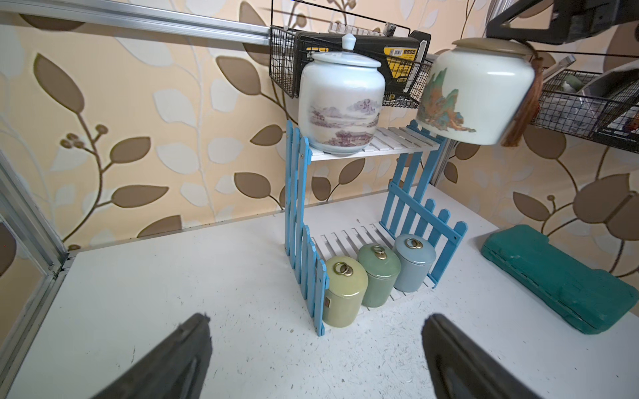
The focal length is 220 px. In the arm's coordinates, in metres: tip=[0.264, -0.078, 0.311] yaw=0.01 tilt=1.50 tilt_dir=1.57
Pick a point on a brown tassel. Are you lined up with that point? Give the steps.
Brown tassel: pixel (529, 107)
Where the gripper would land if lowered vertically: below the image
Error right in the image: about 0.260 m
Error up in the image: about 0.240 m
Image right, in the arm's axes = (cos(yaw), sin(yaw)) = (cos(0.01), sin(0.01)) = (1.000, 0.010)
Image up, in the arm's axes = (-sin(yaw), cos(yaw)) = (-0.010, 1.000)
Move = error right * image right + error up * image up = 0.260 * (1.000, 0.010) + 0.240 * (-0.010, 1.000) = (0.258, 0.243) m
New position = tip + move = (0.264, -0.078) + (0.258, 0.243) = (0.522, 0.165) m
Length of the move = sqrt(0.258^2 + 0.243^2) = 0.354 m
Lined up (within 0.02 m)? 0.354 >= 0.02, so no
